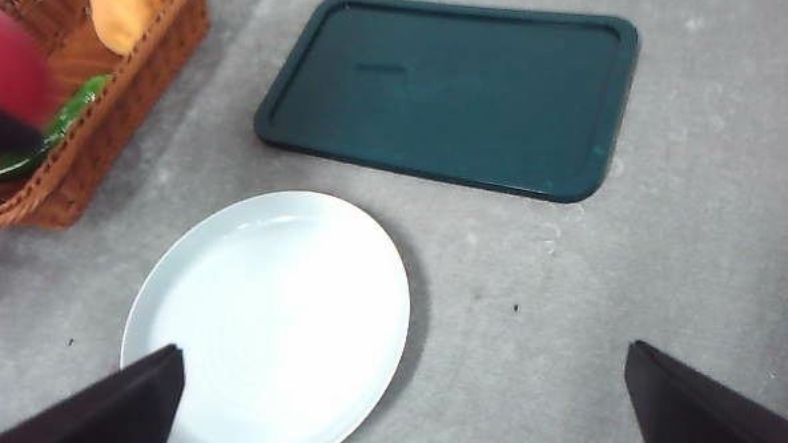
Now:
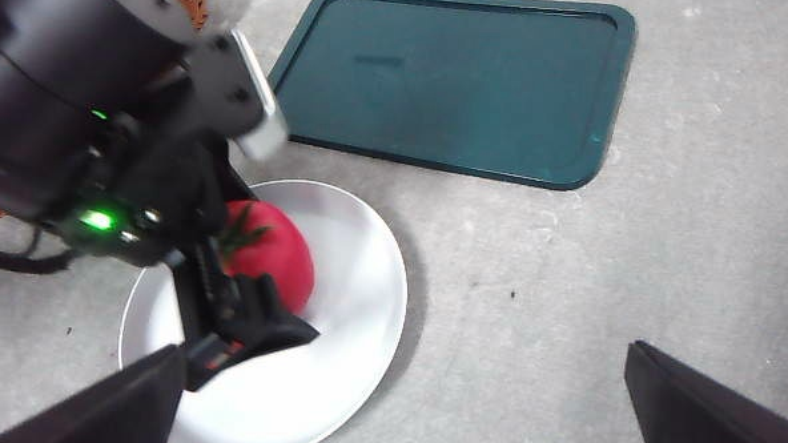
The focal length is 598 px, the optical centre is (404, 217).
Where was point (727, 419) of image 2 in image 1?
on the gripper
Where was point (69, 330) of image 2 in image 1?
[71, 341]
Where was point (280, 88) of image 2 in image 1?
[282, 99]
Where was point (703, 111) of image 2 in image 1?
[706, 123]
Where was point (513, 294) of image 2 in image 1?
[516, 307]
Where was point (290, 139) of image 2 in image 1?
[292, 149]
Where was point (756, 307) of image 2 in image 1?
[760, 322]
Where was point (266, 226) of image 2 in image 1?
moved
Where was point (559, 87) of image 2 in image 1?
[562, 98]
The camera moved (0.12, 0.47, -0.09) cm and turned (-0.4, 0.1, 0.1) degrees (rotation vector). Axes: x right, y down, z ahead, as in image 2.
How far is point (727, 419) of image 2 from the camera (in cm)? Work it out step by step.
Same point in image 1: it moves with the camera, so can't triangulate
Estimated depth ≈ 8.9 cm
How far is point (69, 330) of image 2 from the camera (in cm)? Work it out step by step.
Same point in image 1: (71, 341)
Lens distortion: small
Without the rotation = (71, 341) rotated by (0.4, -0.1, -0.1) degrees = (70, 337)
Disparity in y = 337 - 330 = 7 px, too small to triangulate
Estimated depth ≈ 41.4 cm
